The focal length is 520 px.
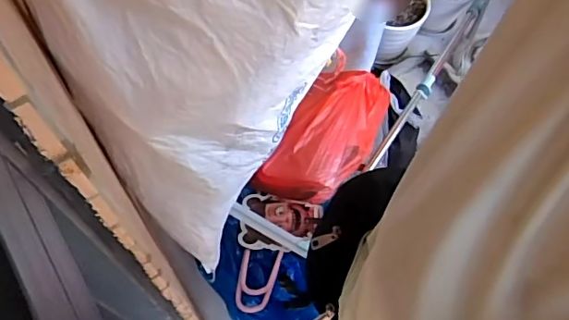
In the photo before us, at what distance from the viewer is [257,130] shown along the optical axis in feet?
2.36

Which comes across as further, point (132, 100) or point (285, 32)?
point (132, 100)

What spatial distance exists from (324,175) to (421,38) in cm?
81.9

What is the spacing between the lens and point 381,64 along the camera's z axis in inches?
66.55

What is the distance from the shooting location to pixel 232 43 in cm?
52.7

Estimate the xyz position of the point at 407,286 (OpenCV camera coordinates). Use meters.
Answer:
(0.063, 0.064, 0.262)

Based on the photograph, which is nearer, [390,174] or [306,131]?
[390,174]

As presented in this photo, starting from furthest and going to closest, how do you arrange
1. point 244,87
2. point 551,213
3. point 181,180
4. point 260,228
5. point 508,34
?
1. point 260,228
2. point 181,180
3. point 244,87
4. point 508,34
5. point 551,213

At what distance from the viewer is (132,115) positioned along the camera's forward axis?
632 millimetres

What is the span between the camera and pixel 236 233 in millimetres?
1180

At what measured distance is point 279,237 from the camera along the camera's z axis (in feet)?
3.70

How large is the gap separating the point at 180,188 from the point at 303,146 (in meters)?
0.43

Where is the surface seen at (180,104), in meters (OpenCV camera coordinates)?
(-0.121, -0.065, 0.600)

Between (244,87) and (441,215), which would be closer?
(441,215)

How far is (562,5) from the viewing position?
0.729 feet

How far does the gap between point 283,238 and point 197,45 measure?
66.5cm

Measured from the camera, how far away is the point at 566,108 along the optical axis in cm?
21.7

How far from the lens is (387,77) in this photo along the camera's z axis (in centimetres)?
153.7

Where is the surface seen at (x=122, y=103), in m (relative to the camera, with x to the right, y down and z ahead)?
(-0.194, -0.068, 0.619)

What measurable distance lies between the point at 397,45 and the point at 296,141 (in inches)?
23.84

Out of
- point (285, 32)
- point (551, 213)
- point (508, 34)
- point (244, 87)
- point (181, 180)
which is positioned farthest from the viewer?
point (181, 180)

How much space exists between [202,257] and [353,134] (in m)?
0.44

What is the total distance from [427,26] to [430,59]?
119mm
